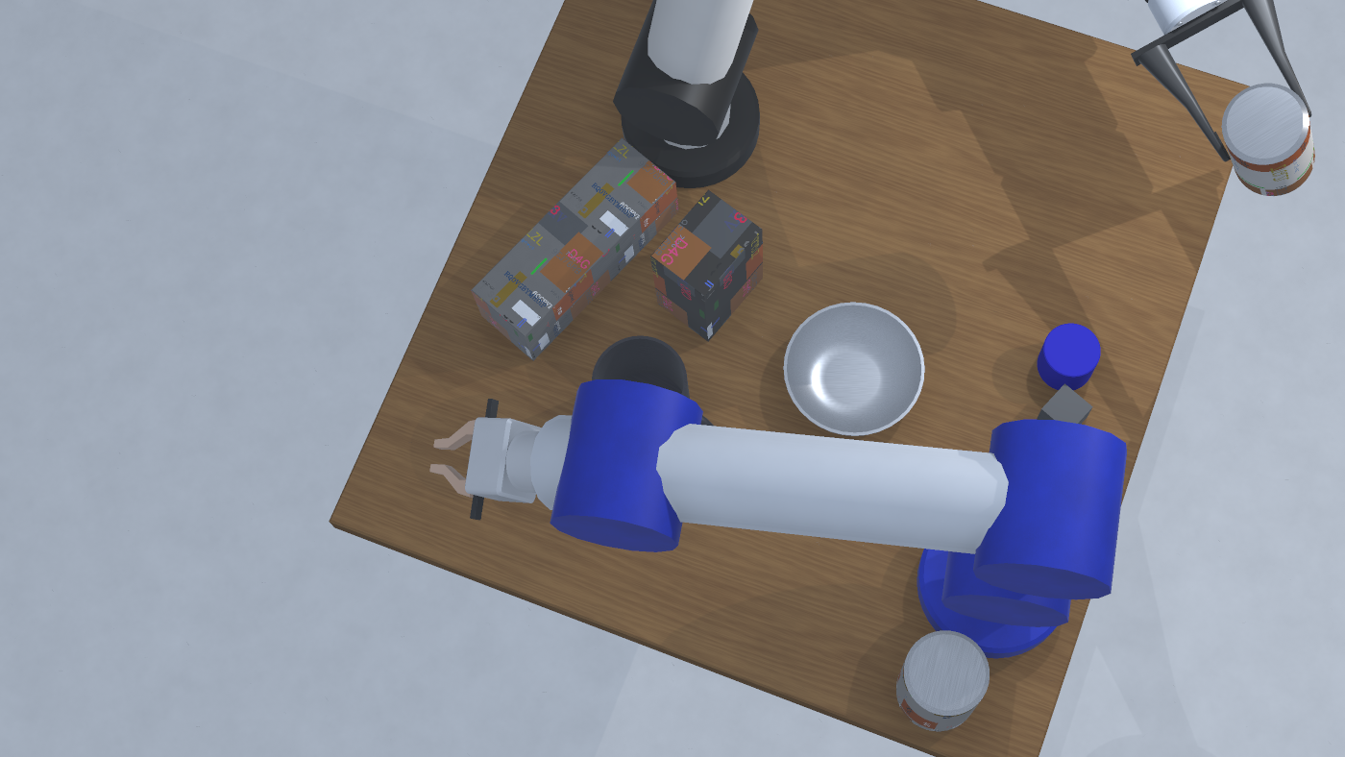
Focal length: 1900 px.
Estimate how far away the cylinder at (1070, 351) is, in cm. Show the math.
True size: about 6.4 cm
Edges: (1053, 387), (1083, 326)
Apparent size = sqrt((1083 - 1053)^2 + (387 - 326)^2) = 68 px
Distance from the camera = focal length * true size / apparent size = 1900 * 6.4 / 68 = 178.8 cm
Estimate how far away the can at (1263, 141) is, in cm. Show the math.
True size: about 6.4 cm
Edges: (1228, 153), (1310, 126)
Apparent size = sqrt((1310 - 1228)^2 + (153 - 126)^2) = 86 px
Distance from the camera = focal length * true size / apparent size = 1900 * 6.4 / 86 = 141.4 cm
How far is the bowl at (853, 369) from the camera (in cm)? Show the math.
True size: about 13.3 cm
Edges: (784, 369), (923, 369)
Apparent size = 923 - 784 = 139 px
Distance from the camera = focal length * true size / apparent size = 1900 * 13.3 / 139 = 181.8 cm
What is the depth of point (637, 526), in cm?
151.0
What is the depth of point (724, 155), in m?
1.882
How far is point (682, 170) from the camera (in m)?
1.879
